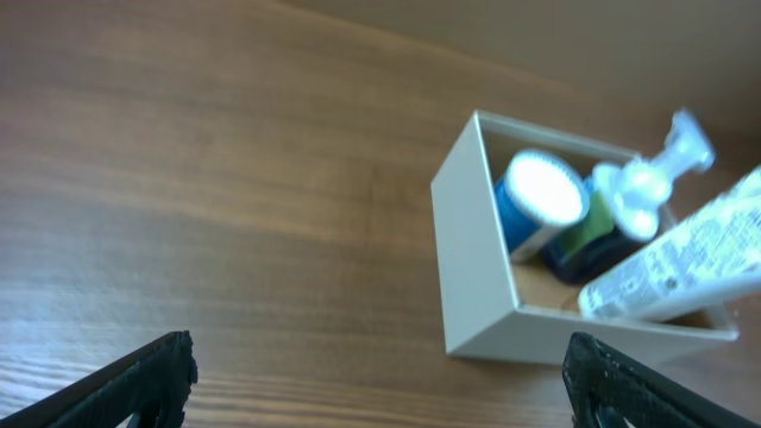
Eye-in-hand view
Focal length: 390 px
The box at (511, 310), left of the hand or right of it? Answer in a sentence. For alignment with the box at (511, 310), the direction of travel is right.
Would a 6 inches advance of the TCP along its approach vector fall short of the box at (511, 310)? no
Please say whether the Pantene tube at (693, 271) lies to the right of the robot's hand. yes
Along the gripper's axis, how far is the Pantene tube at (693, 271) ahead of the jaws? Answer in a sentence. The axial distance from the jaws to the Pantene tube at (693, 271) is 0.149 metres.
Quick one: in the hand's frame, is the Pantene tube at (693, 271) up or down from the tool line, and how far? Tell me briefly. Shift 0.079 metres down.
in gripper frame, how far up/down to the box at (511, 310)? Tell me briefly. Move the gripper 0.086 metres down.
